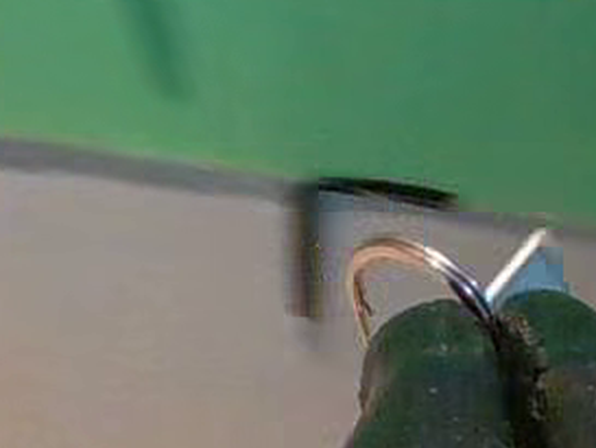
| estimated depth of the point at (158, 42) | 49.4 cm |
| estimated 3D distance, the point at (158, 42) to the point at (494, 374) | 44.3 cm |
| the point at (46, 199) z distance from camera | 57.6 cm |
